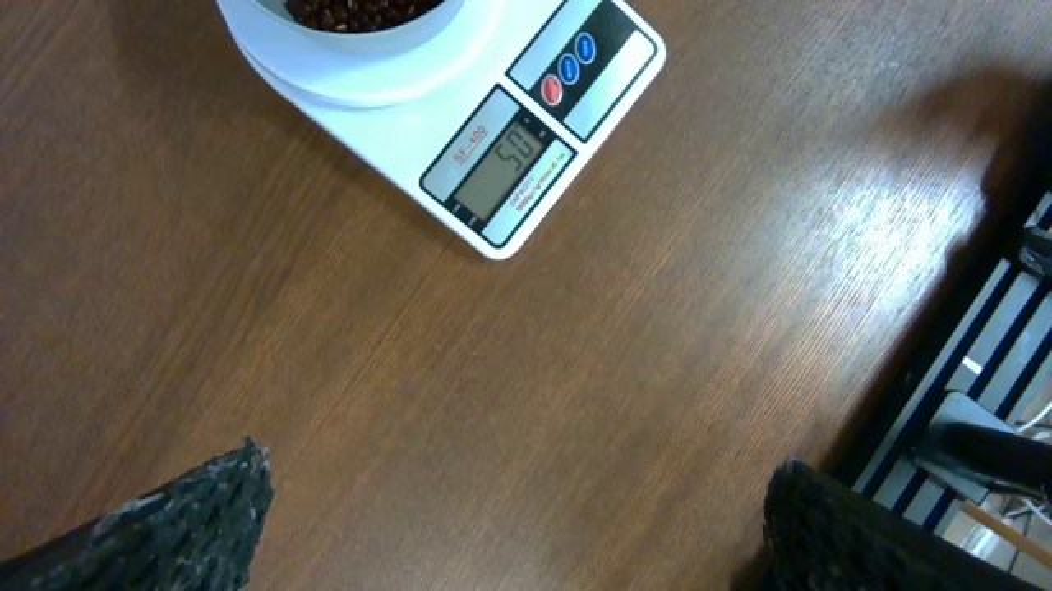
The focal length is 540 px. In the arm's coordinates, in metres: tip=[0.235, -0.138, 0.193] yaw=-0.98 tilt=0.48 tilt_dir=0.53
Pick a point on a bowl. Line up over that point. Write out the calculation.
Bowl: at (403, 38)
Spot straight below the gripper: (511, 365)
Gap right in the image ≈ -0.050 m
Gap up in the image ≈ 0.149 m
Image right, in the arm's axes = (cos(yaw), sin(yaw)) = (cos(-0.98), sin(-0.98)) = (0.557, -0.830)
Image up, in the arm's axes = (-sin(yaw), cos(yaw)) = (0.830, 0.557)
Move = gap right * image right + gap up * image up = -0.050 * (0.557, -0.830) + 0.149 * (0.830, 0.557) = (0.096, 0.124) m
Goal = tip + move = (0.235, -0.138) + (0.096, 0.124) = (0.331, -0.014) m
Distance to move = sqrt(0.096^2 + 0.124^2) = 0.157 m
Lined up before moving (within 0.02 m)? 0.157 >= 0.02, so no
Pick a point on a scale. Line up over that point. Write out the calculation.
Scale: at (480, 114)
Spot straight below the gripper: (511, 365)
Gap right in the image ≈ -0.018 m
Gap up in the image ≈ 0.134 m
Image right, in the arm's axes = (cos(yaw), sin(yaw)) = (cos(-0.98), sin(-0.98)) = (0.557, -0.830)
Image up, in the arm's axes = (-sin(yaw), cos(yaw)) = (0.830, 0.557)
Move = gap right * image right + gap up * image up = -0.018 * (0.557, -0.830) + 0.134 * (0.830, 0.557) = (0.101, 0.090) m
Goal = tip + move = (0.235, -0.138) + (0.101, 0.090) = (0.336, -0.048) m
Distance to move = sqrt(0.101^2 + 0.090^2) = 0.135 m
Lined up before moving (within 0.02 m)? 0.135 >= 0.02, so no
